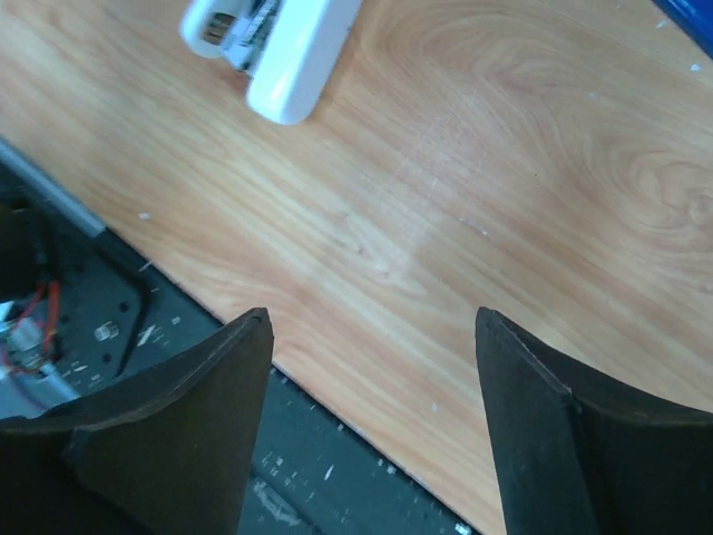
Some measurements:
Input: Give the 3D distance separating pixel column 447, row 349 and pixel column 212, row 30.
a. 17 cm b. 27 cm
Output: a
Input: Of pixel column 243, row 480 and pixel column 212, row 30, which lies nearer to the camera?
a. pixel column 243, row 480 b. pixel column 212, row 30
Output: a
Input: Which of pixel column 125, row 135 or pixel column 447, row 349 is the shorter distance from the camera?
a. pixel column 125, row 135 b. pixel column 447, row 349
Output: b
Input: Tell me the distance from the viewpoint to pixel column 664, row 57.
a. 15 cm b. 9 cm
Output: a
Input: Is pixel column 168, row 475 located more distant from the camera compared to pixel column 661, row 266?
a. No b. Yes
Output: a
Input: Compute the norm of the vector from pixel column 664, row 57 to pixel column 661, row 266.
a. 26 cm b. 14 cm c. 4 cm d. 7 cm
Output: d
